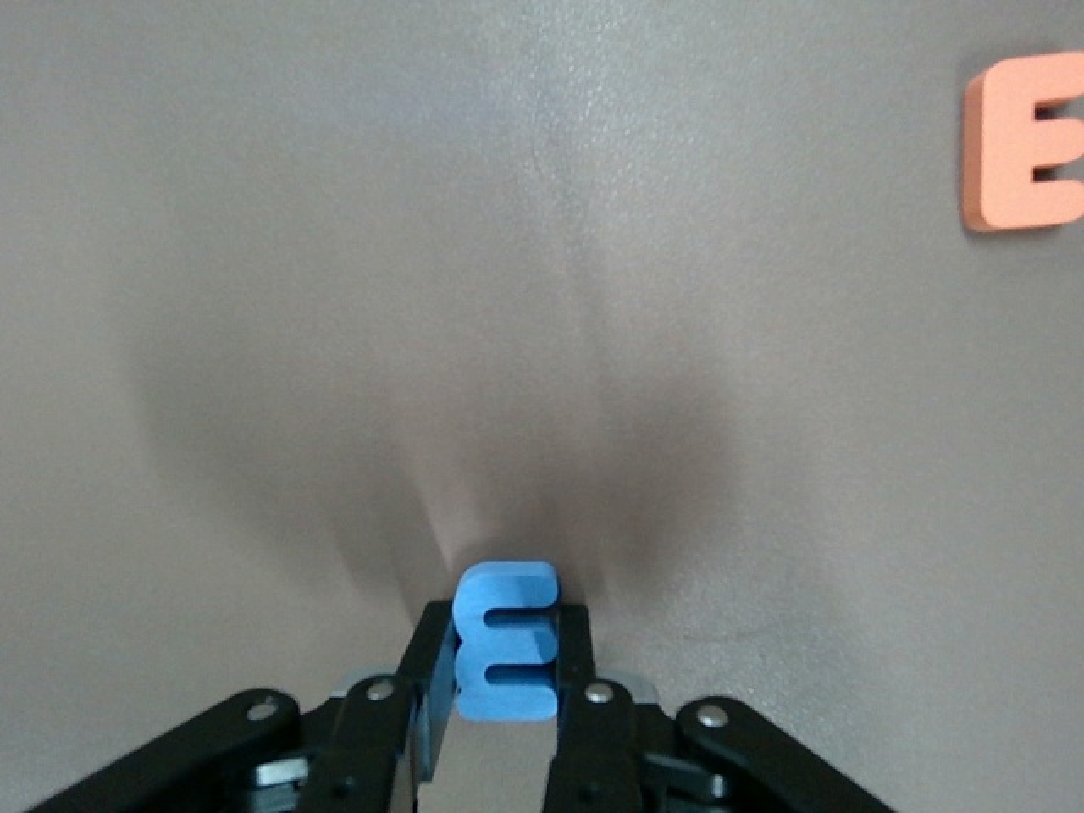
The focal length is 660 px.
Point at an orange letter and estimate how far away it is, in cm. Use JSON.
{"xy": [1025, 139], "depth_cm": 12.7}
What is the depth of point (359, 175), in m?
0.144
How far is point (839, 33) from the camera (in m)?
0.133
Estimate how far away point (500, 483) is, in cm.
15.3
